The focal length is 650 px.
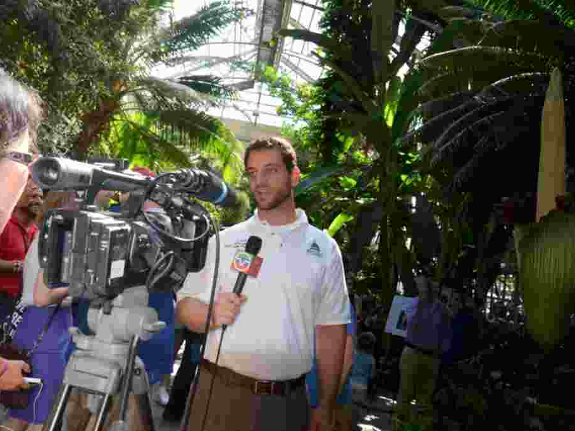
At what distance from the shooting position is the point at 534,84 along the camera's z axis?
597 cm

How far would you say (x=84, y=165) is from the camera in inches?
72.2

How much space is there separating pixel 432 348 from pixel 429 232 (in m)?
2.34

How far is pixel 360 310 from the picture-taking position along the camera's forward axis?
1017 cm

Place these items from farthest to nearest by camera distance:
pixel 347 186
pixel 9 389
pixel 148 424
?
1. pixel 347 186
2. pixel 9 389
3. pixel 148 424

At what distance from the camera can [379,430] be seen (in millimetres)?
6956

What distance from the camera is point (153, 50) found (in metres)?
12.2

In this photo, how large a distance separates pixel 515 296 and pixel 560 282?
14.9 feet

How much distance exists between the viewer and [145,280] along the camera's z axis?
79.8 inches

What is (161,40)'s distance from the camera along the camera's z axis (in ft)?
40.6

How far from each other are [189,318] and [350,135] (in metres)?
8.69

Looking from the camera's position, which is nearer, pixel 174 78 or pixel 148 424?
pixel 148 424

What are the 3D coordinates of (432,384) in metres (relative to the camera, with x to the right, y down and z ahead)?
(1.58, 1.84, 7.04)

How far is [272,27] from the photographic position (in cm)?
1949

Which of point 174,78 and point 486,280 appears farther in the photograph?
point 174,78

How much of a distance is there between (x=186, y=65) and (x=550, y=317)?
23.1m

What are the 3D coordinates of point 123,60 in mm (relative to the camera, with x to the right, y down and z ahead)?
(-2510, -2360, 9920)

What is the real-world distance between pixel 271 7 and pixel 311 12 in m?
3.21

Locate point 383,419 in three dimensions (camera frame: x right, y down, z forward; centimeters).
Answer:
(114, 243, 774)

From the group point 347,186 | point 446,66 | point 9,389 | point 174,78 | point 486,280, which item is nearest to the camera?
point 9,389

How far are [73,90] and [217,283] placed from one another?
615cm

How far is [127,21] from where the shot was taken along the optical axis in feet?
30.0
